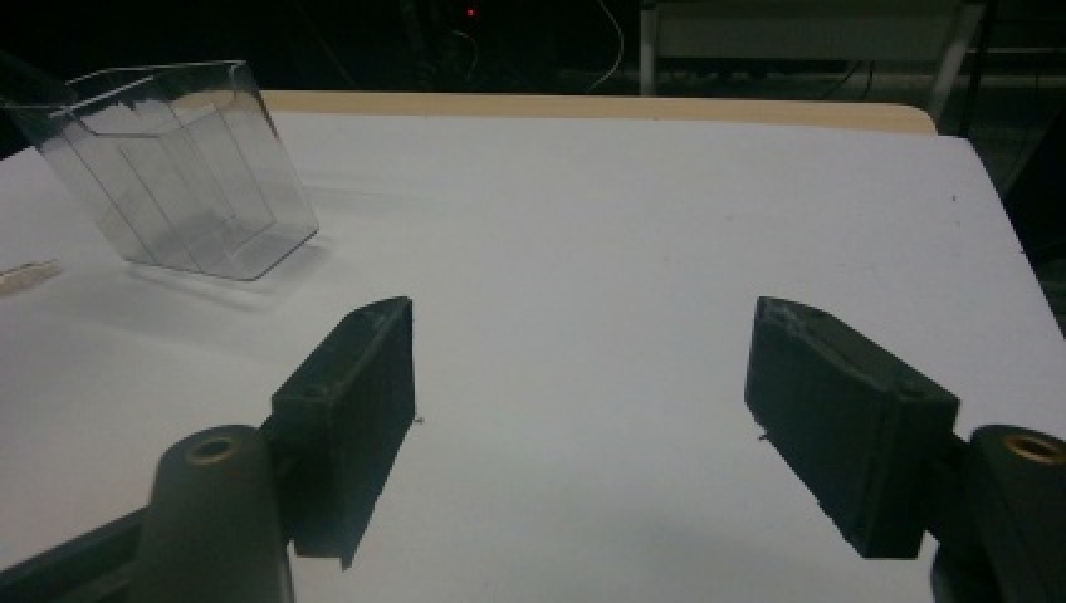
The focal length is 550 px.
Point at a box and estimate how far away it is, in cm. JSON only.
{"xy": [189, 177], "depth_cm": 27.3}
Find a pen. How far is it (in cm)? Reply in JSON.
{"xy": [26, 272], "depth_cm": 36.3}
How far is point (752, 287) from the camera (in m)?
0.27
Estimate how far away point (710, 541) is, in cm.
18.3
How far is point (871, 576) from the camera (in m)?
0.17
